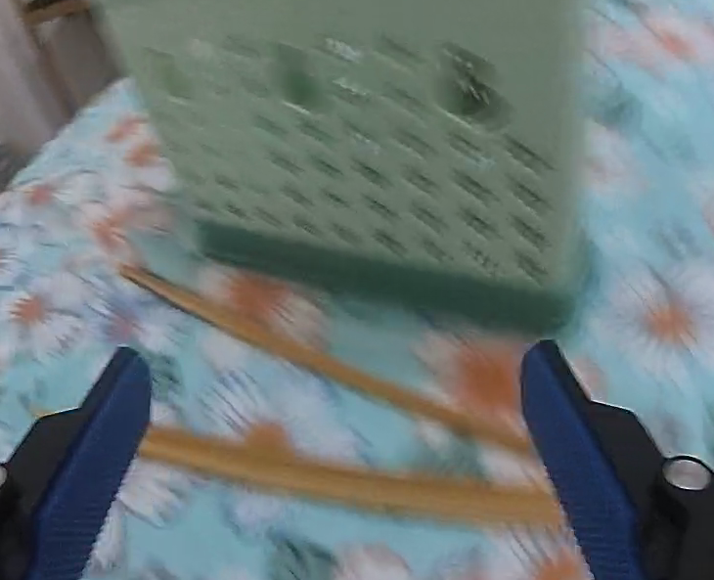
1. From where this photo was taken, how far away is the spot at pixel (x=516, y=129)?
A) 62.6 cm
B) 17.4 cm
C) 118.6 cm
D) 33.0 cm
B
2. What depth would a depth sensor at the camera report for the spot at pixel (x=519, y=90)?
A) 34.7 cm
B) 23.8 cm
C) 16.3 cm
C
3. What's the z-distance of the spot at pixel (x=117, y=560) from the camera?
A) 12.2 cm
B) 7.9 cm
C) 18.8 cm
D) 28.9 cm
C
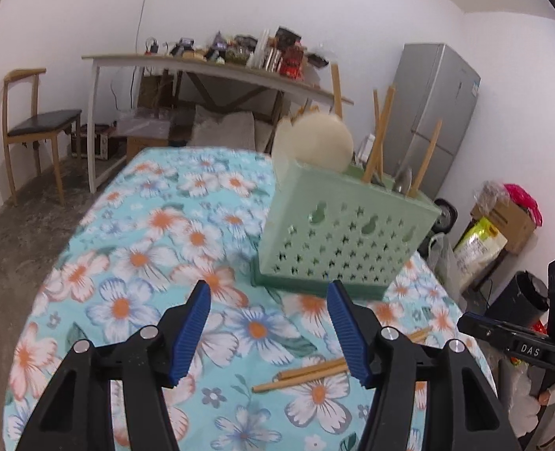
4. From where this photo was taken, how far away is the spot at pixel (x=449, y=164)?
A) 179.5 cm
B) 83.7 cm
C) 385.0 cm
A
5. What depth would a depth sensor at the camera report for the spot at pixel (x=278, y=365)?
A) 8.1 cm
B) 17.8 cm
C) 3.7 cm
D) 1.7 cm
B
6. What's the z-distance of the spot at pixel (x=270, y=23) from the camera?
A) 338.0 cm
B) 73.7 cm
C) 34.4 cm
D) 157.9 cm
D
